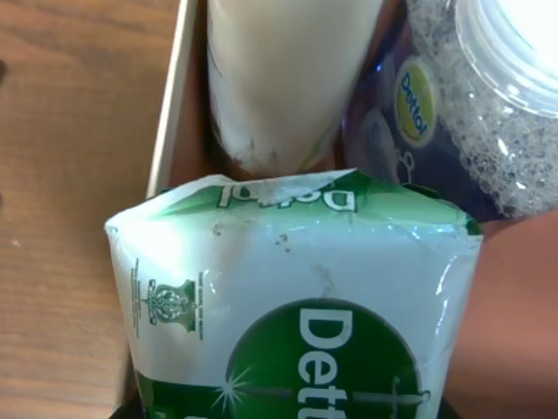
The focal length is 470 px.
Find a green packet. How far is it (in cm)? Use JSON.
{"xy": [294, 277], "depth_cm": 6.4}
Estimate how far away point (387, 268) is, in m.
0.06
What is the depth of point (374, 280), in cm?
6.4
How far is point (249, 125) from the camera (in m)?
0.14
